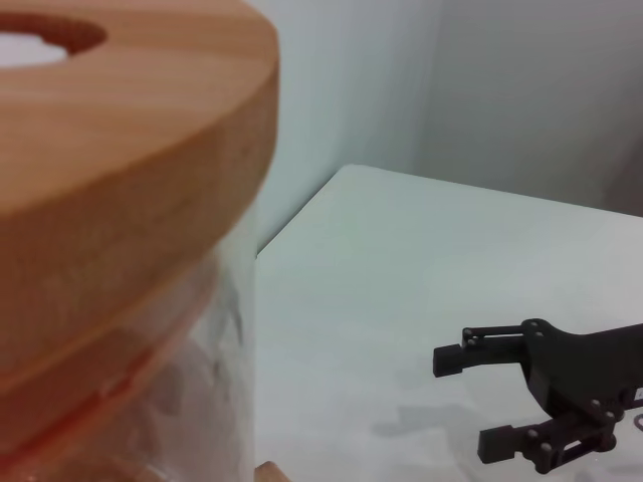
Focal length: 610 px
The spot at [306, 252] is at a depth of 627 mm.
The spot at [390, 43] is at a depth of 883 mm.
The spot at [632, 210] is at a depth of 1293 mm.
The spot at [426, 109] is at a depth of 1277 mm.
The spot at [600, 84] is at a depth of 1180 mm.
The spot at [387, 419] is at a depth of 441 mm.
